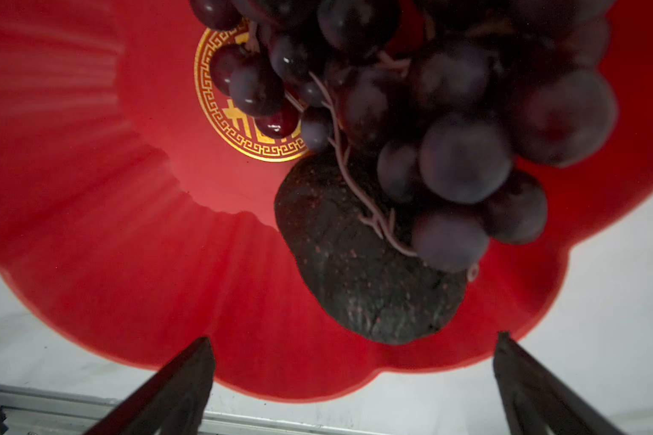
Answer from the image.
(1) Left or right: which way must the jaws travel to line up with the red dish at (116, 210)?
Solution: Left.
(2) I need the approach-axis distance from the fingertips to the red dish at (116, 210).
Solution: 5 cm.
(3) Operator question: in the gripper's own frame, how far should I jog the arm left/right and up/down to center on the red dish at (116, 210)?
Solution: 11 cm left, 2 cm up.
